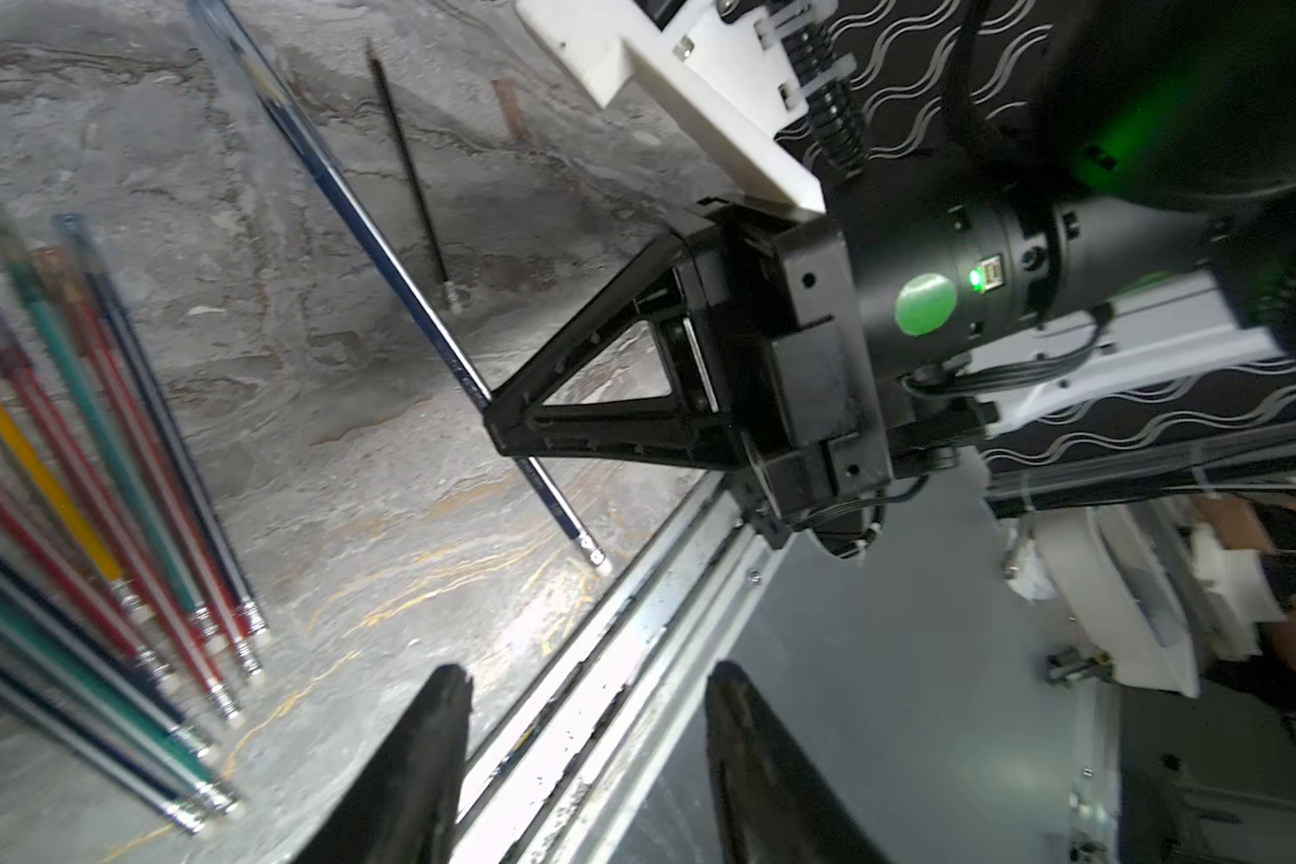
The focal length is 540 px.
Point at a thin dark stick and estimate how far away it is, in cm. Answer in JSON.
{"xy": [381, 81], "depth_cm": 35.3}
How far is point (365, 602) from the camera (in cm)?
25.9
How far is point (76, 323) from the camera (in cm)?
22.9
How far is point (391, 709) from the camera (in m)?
0.252
